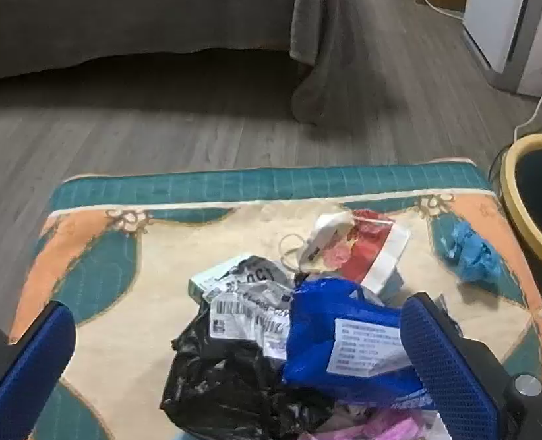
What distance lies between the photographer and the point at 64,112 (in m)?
0.915

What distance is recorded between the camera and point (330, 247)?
1.126 feet

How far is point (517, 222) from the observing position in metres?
0.383

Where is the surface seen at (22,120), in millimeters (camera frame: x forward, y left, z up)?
(895, 645, 251)

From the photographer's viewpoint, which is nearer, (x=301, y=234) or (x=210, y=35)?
(x=301, y=234)

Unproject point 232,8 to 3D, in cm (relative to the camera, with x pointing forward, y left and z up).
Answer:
(75.2, 7.4, 43.4)

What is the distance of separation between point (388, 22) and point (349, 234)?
48.73 inches

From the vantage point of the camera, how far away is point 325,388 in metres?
0.237

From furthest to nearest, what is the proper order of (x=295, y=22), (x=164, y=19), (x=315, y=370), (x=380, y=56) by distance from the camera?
(x=380, y=56), (x=164, y=19), (x=295, y=22), (x=315, y=370)

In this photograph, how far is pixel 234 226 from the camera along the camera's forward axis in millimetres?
407

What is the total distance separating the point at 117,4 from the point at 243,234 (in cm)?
68.6

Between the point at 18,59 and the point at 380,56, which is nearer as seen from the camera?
the point at 18,59

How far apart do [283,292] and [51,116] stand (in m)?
0.897

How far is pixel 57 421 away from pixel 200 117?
747 mm

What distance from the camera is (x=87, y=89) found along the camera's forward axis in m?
0.978

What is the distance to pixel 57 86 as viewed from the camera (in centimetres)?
99.0

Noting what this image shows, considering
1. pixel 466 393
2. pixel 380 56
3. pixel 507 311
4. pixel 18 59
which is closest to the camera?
pixel 466 393

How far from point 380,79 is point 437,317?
1.047 metres

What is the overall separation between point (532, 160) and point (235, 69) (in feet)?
2.606

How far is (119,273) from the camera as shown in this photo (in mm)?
370

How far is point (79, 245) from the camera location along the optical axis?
0.381 metres

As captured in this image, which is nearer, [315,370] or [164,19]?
[315,370]

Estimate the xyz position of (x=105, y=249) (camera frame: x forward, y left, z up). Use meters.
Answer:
(0.384, 0.165, -0.032)
